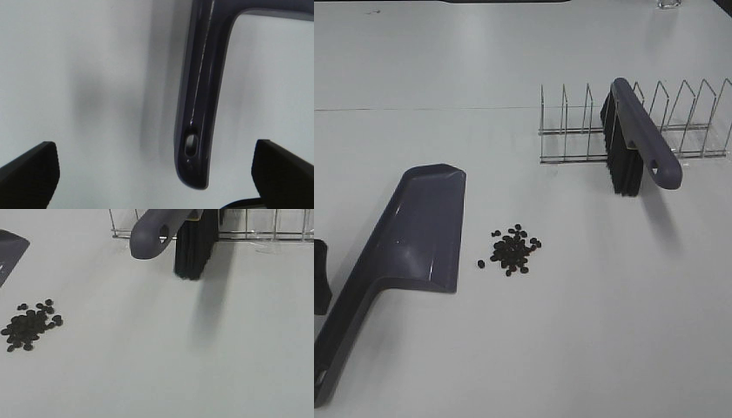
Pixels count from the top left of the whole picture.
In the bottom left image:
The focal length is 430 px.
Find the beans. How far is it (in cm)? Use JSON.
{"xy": [29, 328], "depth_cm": 49.0}
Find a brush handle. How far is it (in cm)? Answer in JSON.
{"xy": [172, 211], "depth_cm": 37.6}
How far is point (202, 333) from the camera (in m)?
0.470
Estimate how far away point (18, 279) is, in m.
0.548
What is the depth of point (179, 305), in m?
0.499
